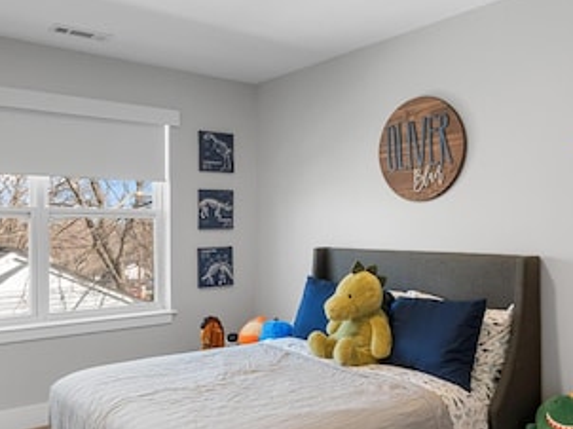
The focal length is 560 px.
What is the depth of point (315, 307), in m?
3.445
